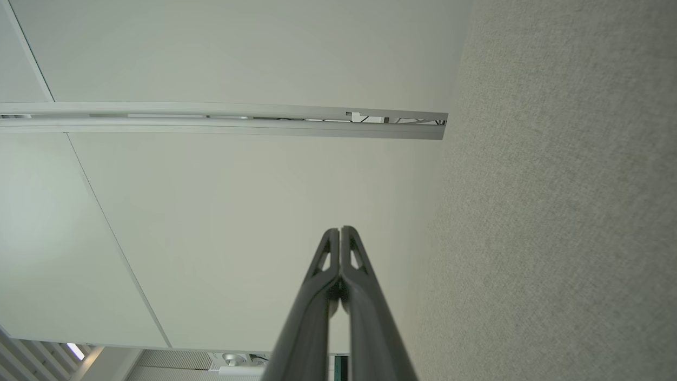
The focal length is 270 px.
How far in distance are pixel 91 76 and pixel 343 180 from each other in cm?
66.3

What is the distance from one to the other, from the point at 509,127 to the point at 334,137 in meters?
0.509

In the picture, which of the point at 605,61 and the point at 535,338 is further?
the point at 535,338

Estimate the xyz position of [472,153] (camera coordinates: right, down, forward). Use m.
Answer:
(0.129, -0.035, 0.259)

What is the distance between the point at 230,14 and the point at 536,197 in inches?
26.22

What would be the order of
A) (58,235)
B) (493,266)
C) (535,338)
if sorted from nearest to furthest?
(535,338)
(493,266)
(58,235)

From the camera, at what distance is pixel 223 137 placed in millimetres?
691

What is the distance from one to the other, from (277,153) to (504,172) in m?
0.580

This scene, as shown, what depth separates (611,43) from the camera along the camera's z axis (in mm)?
130

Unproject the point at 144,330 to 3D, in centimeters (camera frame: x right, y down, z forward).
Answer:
(-75.9, 54.7, 97.7)

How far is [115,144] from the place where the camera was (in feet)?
2.291

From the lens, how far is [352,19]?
0.586 meters

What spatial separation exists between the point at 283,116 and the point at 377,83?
238mm

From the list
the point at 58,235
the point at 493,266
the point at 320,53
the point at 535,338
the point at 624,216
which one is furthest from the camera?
the point at 58,235

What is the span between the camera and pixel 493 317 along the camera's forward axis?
202 millimetres

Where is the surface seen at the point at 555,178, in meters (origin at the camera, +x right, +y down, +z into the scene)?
(0.129, -0.007, 0.157)

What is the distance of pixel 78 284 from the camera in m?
0.894

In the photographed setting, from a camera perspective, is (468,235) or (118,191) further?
(118,191)

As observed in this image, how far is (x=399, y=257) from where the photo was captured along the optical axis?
822 mm

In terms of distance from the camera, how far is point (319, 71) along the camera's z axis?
628 millimetres

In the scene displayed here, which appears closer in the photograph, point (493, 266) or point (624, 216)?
point (624, 216)

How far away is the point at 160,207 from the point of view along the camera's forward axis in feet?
2.521

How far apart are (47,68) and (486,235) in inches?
38.98
